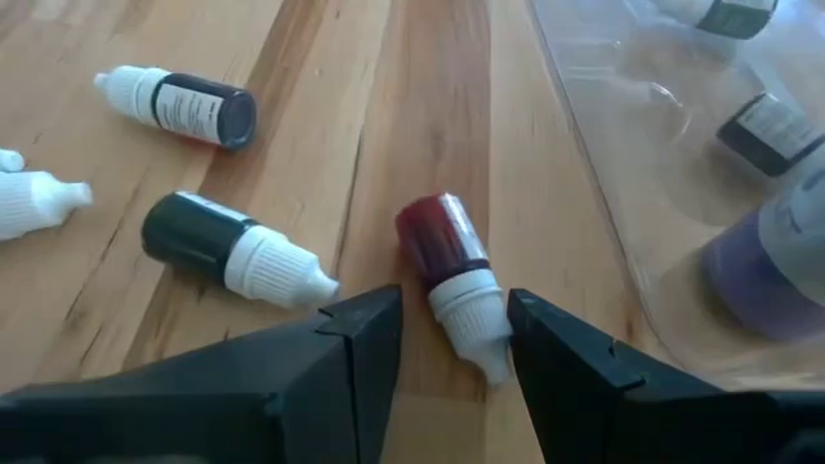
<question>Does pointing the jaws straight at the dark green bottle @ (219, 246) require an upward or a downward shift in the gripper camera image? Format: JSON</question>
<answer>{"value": "up"}</answer>
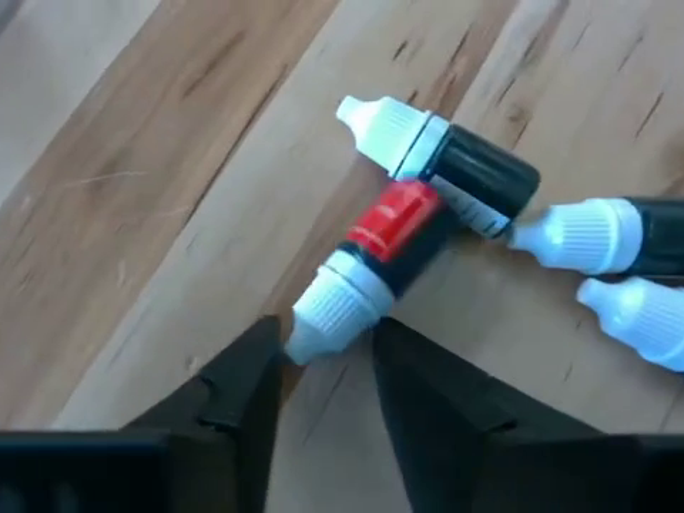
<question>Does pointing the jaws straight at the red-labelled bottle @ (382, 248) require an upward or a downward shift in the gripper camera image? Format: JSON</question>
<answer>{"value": "up"}</answer>
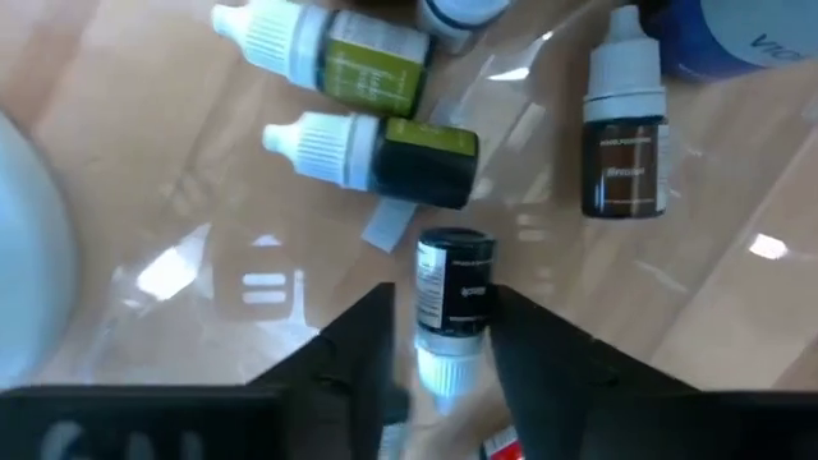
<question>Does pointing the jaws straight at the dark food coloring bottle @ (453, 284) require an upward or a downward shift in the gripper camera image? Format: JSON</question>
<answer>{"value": "up"}</answer>
